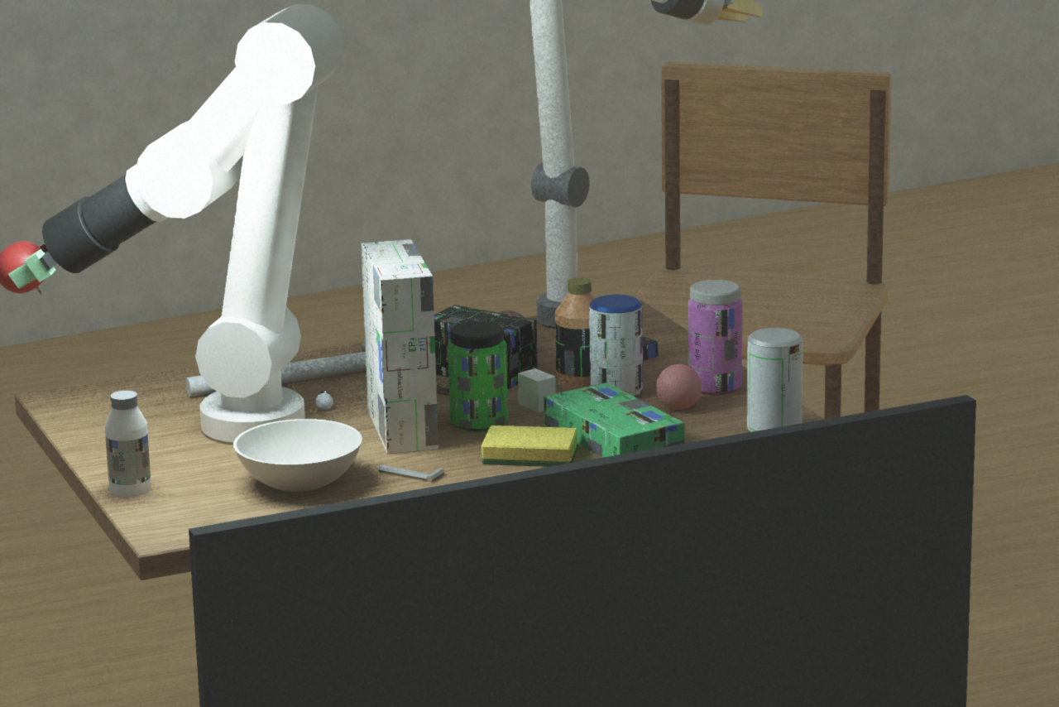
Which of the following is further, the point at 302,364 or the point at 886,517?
the point at 302,364

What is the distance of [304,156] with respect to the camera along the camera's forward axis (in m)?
3.38

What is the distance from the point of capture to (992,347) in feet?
20.63

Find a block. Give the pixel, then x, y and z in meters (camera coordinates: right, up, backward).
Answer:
(534, 388), at (0.007, -0.044, -3.544)

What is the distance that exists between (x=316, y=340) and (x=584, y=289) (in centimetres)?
287.2

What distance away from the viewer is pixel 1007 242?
704.1cm

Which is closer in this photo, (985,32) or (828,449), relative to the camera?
(828,449)

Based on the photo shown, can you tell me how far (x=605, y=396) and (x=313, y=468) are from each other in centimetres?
41.4

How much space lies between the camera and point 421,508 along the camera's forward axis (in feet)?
9.67

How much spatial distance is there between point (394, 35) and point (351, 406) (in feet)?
10.49

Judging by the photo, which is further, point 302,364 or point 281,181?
point 302,364

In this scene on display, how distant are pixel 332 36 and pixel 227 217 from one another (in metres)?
3.29

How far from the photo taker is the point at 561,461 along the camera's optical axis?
132.58 inches

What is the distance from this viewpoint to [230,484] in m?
3.34

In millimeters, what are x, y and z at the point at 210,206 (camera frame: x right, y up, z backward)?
(-734, 338, -6577)

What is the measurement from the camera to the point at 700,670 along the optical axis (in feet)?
10.32

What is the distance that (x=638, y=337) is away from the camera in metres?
3.56

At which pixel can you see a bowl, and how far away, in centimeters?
(298, 453), 338.7 centimeters

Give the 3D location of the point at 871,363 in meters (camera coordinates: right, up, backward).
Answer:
(0.631, -0.019, -5.271)
